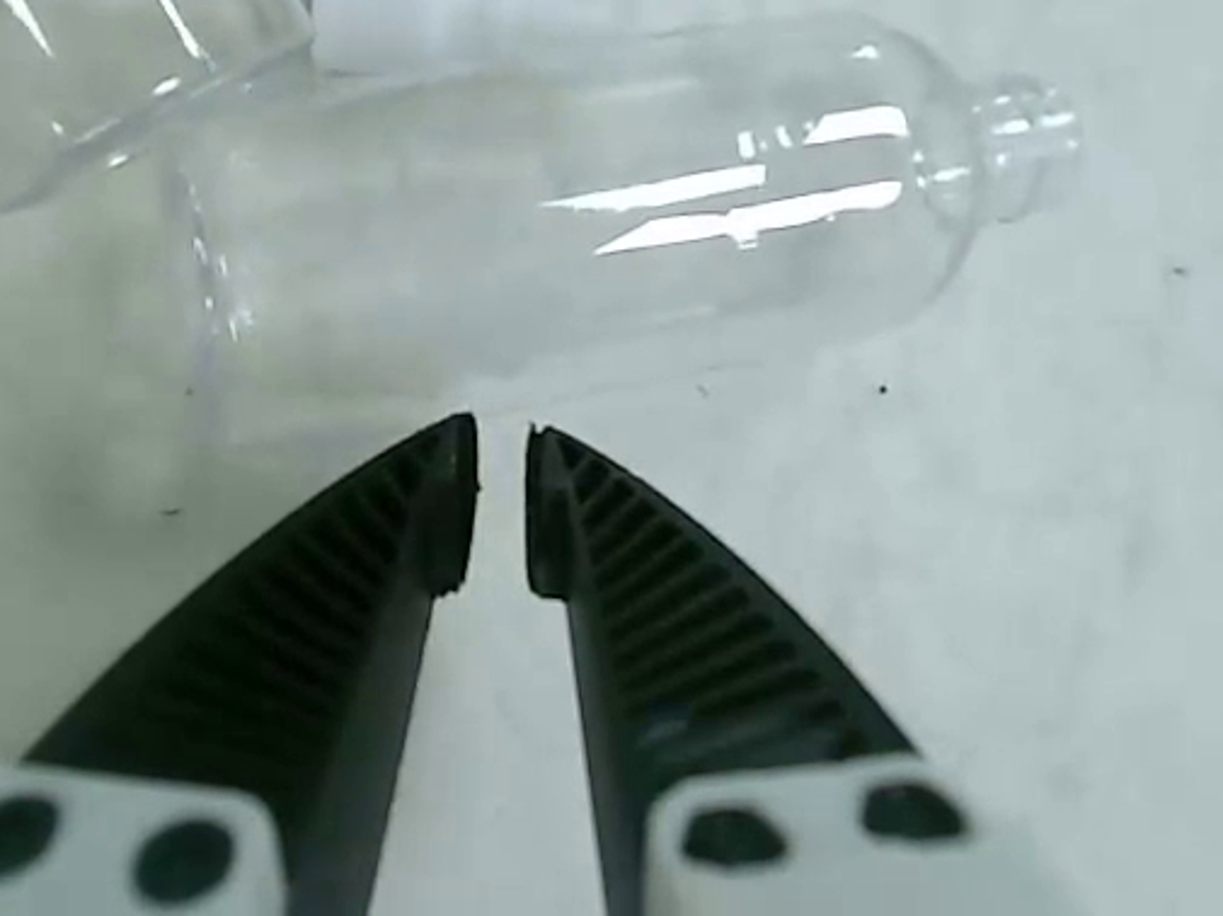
required jaw opening for the bottle at (379,216)	5.2 cm.
the bottle at (379,216) measured length	14.2 cm.
